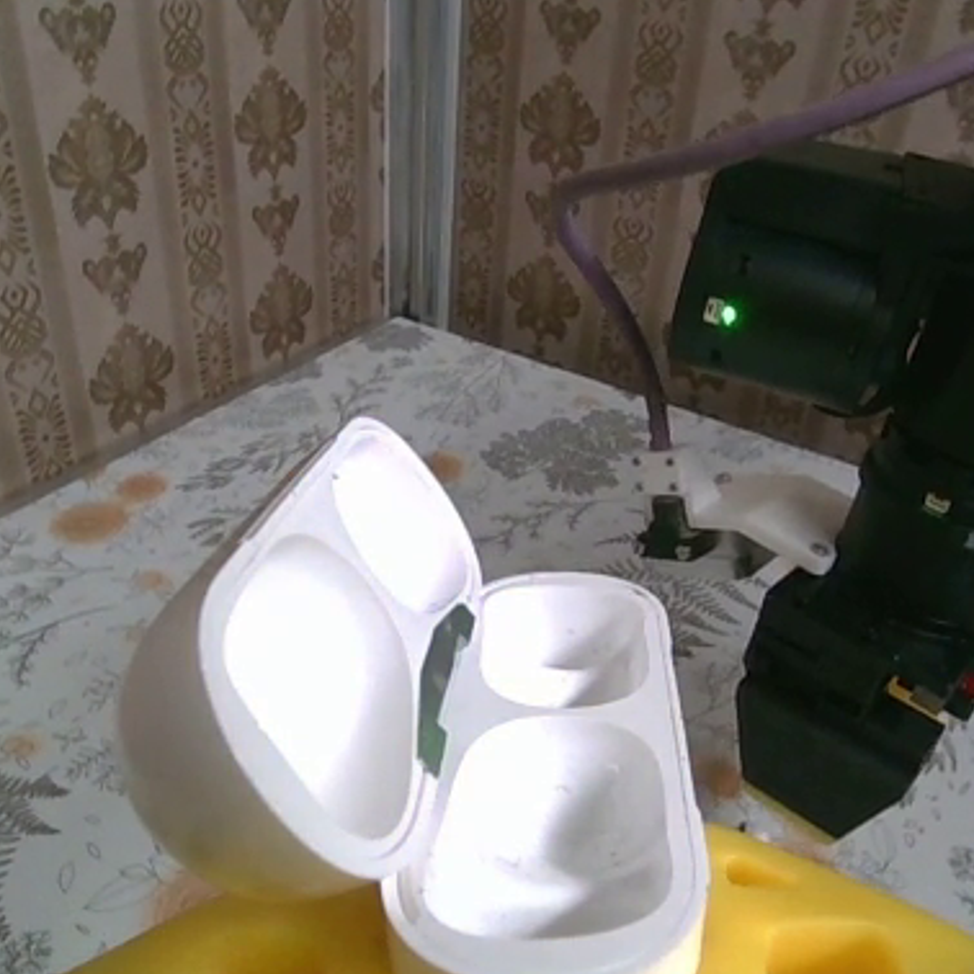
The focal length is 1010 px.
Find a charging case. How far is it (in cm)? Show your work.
Position in the image: (346, 712)
Endpoints: (214, 558), (694, 964)
Size in pixels = sqrt((694 - 214)**2 + (964 - 558)**2) = 629 px
Real size ~ 3.9 cm
Distance from the camera = focal length * real size / size in pixels = 1010 * 3.9 / 629 = 6.3 cm
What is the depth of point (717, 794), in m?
0.426
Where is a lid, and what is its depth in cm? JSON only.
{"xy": [336, 622], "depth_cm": 7.5}
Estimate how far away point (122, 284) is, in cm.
61.9
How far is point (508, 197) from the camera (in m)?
0.796
